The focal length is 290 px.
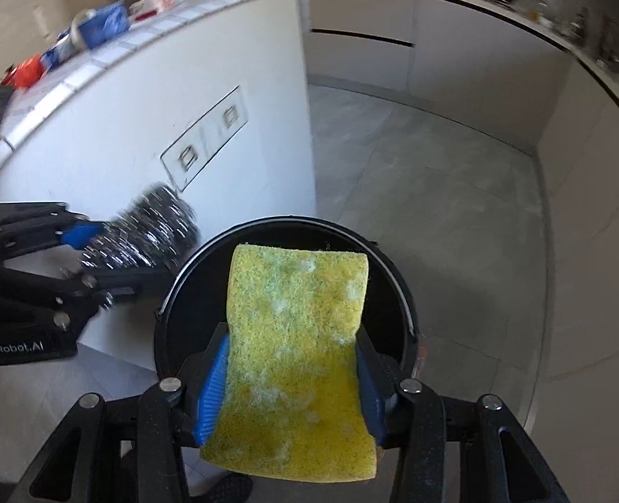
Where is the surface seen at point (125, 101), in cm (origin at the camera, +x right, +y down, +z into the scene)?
(-19.1, -16.3, 22.4)

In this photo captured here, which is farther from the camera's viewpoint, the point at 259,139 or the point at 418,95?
the point at 418,95

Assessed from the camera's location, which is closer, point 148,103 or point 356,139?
point 148,103

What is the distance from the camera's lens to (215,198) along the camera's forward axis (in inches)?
18.50

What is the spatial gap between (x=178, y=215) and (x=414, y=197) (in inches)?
45.06

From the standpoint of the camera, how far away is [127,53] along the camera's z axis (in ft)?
0.639

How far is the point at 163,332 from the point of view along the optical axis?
243 millimetres

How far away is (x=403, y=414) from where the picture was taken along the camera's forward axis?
7.0cm

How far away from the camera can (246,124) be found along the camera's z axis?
0.466 meters

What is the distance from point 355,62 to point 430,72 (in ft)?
1.471

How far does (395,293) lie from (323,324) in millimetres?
164

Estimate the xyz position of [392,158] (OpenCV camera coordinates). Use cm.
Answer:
(40.0, -44.4, 127.0)

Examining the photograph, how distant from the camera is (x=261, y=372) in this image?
10.4cm

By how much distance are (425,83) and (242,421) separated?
5.726 feet

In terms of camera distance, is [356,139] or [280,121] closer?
[280,121]

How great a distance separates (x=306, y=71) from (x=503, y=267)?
5.230ft

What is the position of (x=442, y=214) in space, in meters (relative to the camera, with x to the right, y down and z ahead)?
(0.561, -0.155, 1.096)

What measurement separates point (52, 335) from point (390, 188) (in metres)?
1.227

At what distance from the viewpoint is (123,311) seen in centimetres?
34.6

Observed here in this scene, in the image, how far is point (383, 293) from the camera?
0.264 metres

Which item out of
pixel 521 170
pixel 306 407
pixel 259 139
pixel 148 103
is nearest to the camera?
pixel 306 407

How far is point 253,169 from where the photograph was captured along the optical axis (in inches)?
21.54

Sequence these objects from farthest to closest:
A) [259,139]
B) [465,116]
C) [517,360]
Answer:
[465,116] > [517,360] > [259,139]
